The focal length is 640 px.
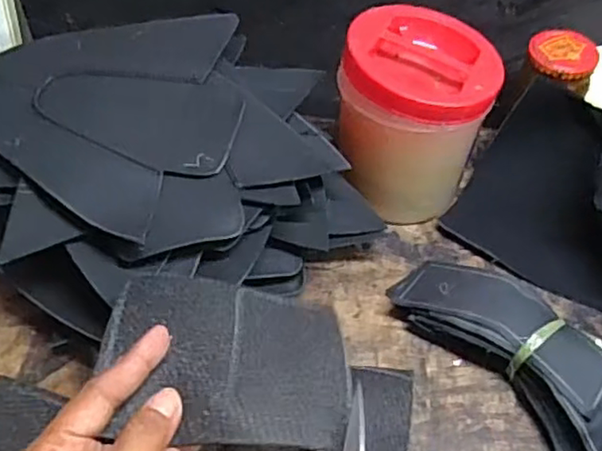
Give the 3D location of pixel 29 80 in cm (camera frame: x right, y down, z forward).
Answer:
(-20.3, -10.9, 48.4)

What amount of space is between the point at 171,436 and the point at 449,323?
0.224m

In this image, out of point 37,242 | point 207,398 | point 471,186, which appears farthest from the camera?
point 471,186

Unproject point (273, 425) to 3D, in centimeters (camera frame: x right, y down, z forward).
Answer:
(-1.4, 10.0, 31.8)

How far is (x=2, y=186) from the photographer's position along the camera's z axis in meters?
0.448

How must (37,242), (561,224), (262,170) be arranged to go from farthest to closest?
(561,224) > (262,170) > (37,242)

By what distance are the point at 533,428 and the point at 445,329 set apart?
8.7 cm

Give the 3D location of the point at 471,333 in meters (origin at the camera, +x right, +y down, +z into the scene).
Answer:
(0.121, 0.076, 0.447)

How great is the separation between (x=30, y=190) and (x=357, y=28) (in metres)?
0.260

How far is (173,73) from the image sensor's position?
503 mm

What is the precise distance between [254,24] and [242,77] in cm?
15.2

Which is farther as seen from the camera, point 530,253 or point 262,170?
point 530,253

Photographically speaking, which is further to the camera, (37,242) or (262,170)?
(262,170)

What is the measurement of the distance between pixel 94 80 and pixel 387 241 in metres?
0.268

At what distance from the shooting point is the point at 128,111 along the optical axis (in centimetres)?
48.2

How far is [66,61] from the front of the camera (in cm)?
49.7

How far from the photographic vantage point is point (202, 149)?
1.525 ft

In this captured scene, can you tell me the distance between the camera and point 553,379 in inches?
16.26

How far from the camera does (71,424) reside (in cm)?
28.9

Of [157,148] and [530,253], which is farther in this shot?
[530,253]

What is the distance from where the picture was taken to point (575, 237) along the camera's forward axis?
53.8cm

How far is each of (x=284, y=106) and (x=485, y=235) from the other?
0.237 meters

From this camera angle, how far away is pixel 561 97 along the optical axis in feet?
1.790
